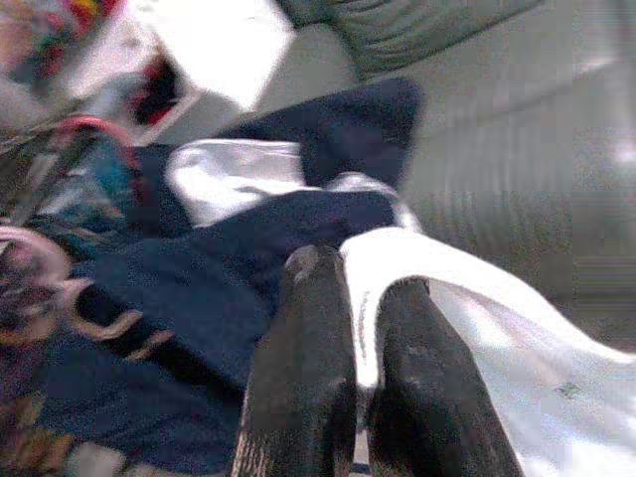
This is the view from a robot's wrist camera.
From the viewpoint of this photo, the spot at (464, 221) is 56.2 cm away.
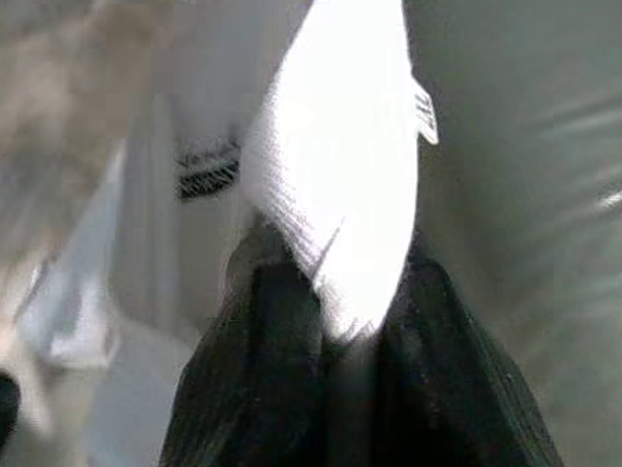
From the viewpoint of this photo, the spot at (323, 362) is 6.6 cm away.
